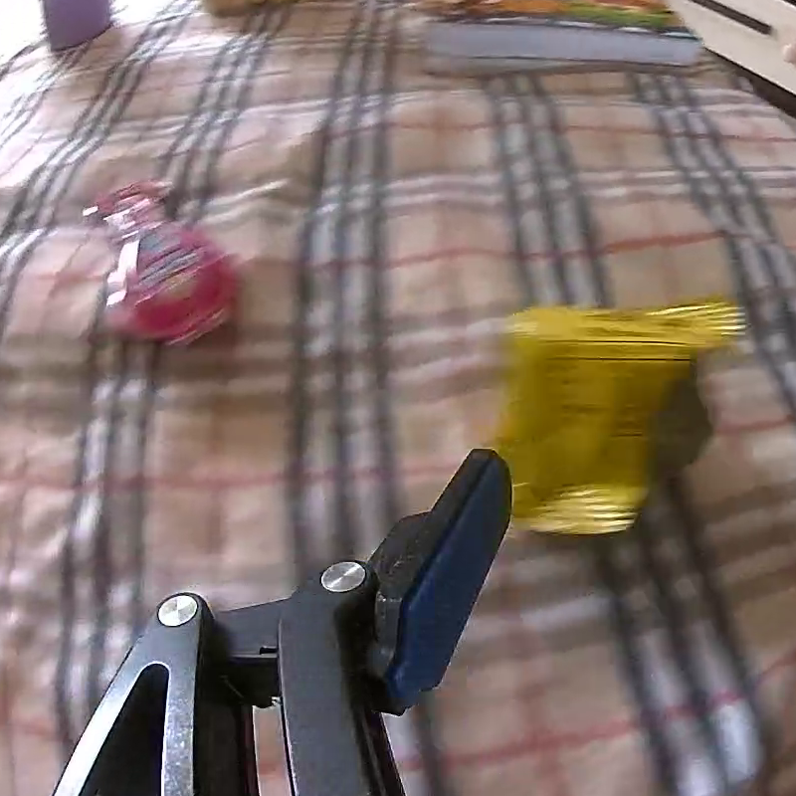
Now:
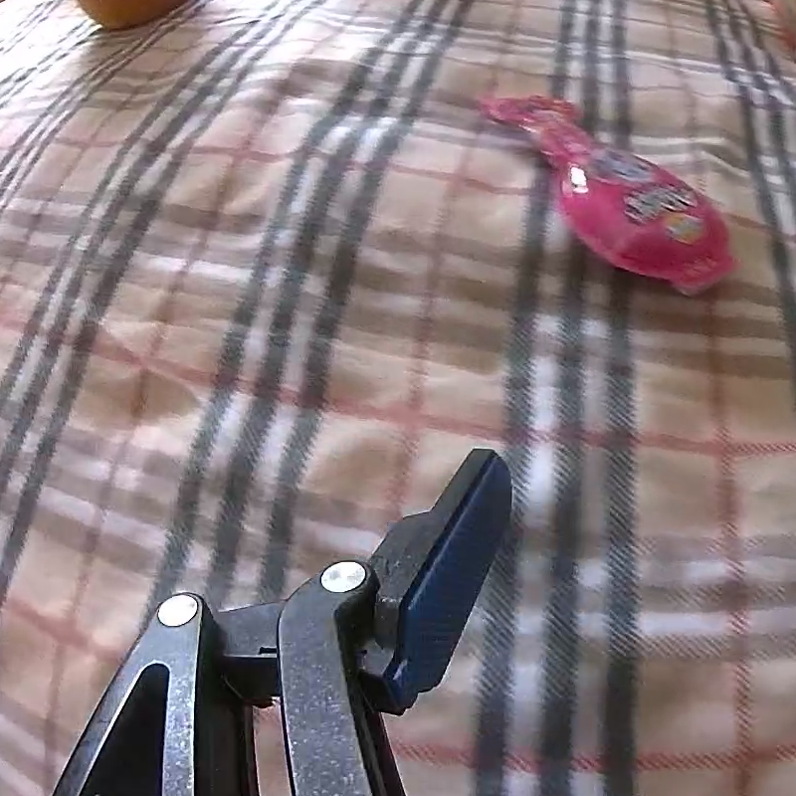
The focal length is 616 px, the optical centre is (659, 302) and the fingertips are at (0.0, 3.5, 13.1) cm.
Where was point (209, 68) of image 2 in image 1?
out of view
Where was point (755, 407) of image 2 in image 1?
[248, 442]
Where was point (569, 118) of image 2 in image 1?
[154, 197]
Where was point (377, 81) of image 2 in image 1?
[33, 198]
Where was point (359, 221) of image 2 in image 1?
out of view
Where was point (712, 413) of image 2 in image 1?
[211, 452]
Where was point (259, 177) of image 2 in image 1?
out of view
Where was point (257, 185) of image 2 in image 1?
out of view
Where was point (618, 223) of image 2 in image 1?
[133, 295]
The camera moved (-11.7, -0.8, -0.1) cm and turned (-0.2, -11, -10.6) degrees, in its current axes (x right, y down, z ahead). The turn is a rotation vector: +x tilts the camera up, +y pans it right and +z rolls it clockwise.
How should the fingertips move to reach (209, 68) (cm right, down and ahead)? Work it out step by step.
Match in image 1: out of view, so can't triangulate
Depth ≈ 19.1 cm
Right of the camera ≈ -18.7 cm
Down from the camera ≈ -9.7 cm
Offset = (right, down, depth) - fingertips = (-18.7, -9.7, 19.1) - (0.0, 3.5, 13.1) = (-18.7, -13.2, 6.0) cm
Between the fingers? no
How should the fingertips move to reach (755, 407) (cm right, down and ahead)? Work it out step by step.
Match in image 1: (248, 442)
Lens distortion: too large to triangulate
Depth ≈ 16.1 cm
Right of the camera = (x - centre x) × depth / focal length = (755 - 659) × 16.1 / 616 = 2.5 cm
Down from the camera = (y - centre y) × depth / focal length = (407 - 302) × 16.1 / 616 = 2.7 cm
Offset = (right, down, depth) - fingertips = (2.5, 2.7, 16.1) - (0.0, 3.5, 13.1) = (2.5, -0.8, 3.0) cm
Between the fingers? no
